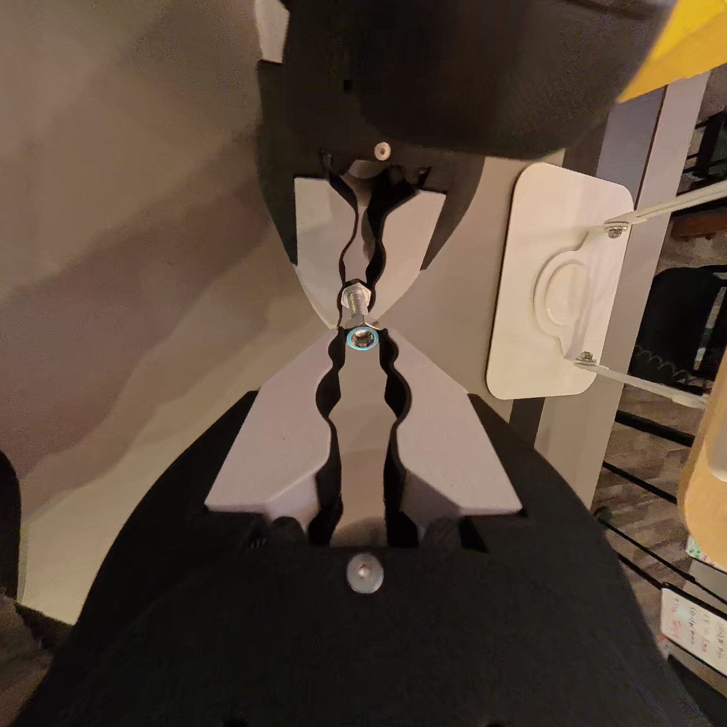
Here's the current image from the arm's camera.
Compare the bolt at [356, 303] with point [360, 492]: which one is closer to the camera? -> bolt at [356, 303]
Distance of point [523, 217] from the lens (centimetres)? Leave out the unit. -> 28.4
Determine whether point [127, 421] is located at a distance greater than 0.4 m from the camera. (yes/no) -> No
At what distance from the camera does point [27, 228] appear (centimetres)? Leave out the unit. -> 17.5
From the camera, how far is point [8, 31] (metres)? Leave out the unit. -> 0.156
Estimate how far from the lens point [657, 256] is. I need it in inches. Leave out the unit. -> 14.4
